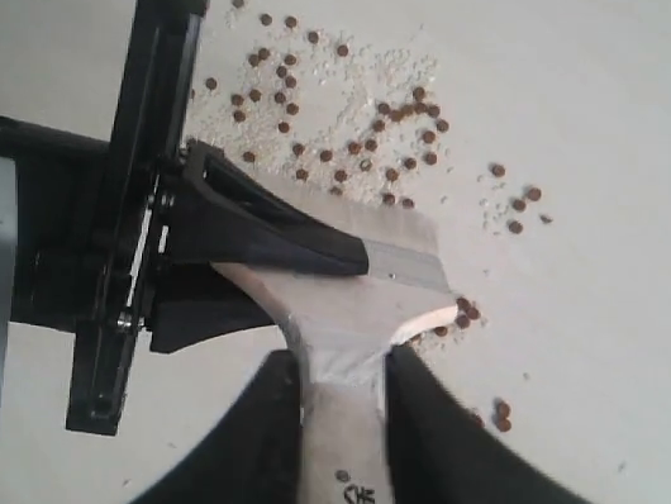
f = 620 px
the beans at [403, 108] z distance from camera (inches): 15.8
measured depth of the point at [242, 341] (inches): 16.0
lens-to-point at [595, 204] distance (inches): 14.4
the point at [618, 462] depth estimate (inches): 13.7
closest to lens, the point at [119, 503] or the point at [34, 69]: point at [119, 503]
